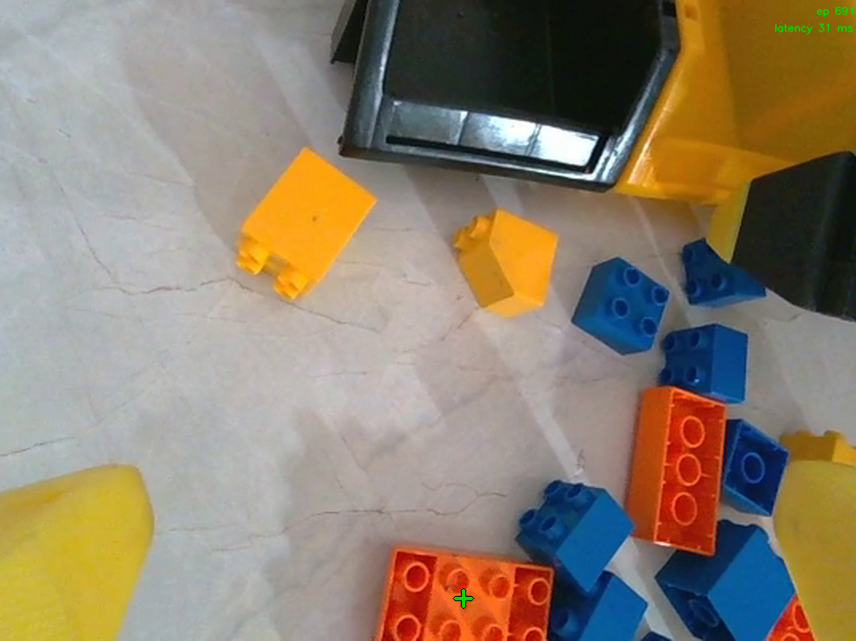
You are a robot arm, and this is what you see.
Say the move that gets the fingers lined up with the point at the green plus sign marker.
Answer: right 2mm; down 127mm
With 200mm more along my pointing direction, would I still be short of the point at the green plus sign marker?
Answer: no
